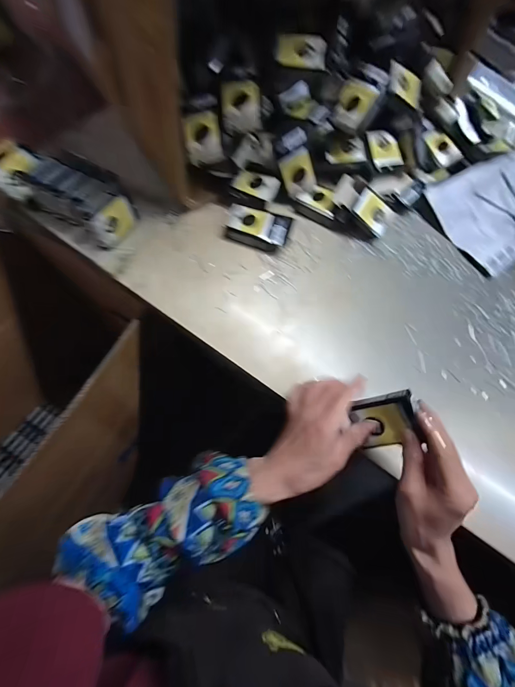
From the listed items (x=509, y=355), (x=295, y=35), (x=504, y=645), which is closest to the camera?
(x=504, y=645)

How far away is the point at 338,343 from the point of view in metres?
0.435

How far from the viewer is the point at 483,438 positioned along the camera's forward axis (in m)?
0.423

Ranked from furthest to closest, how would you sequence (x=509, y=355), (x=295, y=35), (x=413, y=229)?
(x=413, y=229)
(x=509, y=355)
(x=295, y=35)

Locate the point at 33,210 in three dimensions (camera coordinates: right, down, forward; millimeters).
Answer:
(-326, -193, 433)

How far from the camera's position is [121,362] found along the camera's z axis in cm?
44.1

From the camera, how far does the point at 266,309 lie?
440mm

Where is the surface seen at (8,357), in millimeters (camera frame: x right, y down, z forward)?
(-546, 30, 654)

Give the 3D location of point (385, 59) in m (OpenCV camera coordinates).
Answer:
(0.206, -0.458, 0.480)

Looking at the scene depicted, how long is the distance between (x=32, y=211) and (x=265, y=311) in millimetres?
369

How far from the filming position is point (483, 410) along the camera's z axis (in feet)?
1.393

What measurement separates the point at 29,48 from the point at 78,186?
0.412 meters

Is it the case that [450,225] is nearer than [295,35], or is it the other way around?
[295,35]

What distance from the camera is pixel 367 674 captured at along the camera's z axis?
72.7cm

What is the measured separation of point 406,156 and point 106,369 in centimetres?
60.1

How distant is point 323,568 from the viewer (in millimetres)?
478

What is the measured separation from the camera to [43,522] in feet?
1.509

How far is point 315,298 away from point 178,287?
0.673 feet

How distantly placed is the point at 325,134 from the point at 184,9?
239 millimetres

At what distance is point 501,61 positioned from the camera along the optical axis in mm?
709

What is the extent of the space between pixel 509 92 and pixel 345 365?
2.393 ft

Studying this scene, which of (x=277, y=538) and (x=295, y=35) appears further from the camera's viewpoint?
(x=277, y=538)

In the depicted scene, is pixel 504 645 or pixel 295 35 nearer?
pixel 504 645
